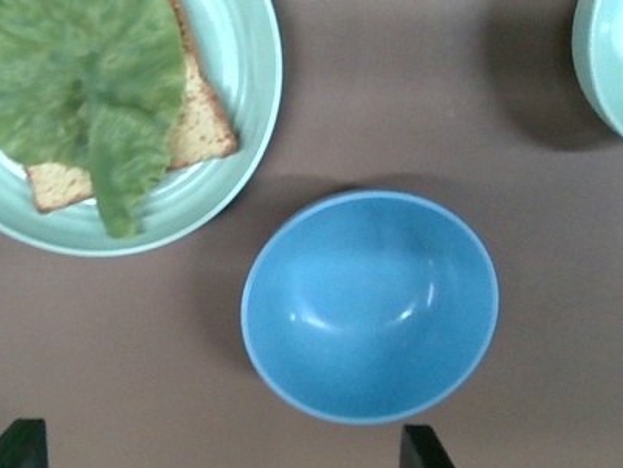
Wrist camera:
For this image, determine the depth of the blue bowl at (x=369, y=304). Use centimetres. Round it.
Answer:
Estimated at 37cm.
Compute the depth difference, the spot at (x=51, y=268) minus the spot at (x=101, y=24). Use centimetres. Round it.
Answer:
The spot at (x=51, y=268) sits 7cm further back.
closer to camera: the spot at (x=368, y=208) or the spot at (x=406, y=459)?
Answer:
It looks like the spot at (x=406, y=459) is nearer.
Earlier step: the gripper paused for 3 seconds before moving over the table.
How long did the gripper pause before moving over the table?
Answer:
3 seconds
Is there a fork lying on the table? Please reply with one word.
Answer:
No
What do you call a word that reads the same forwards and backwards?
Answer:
It is called a palindrome.
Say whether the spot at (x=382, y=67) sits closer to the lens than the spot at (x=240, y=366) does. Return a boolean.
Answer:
True
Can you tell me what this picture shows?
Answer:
A robot gripper's view looks down on a brownish-grey surface with an empty blue bowl, a pale green plate holding bread topped with lettuce, and part of another pale green dish at the edge.
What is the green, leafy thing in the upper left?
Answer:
A lettuce leaf
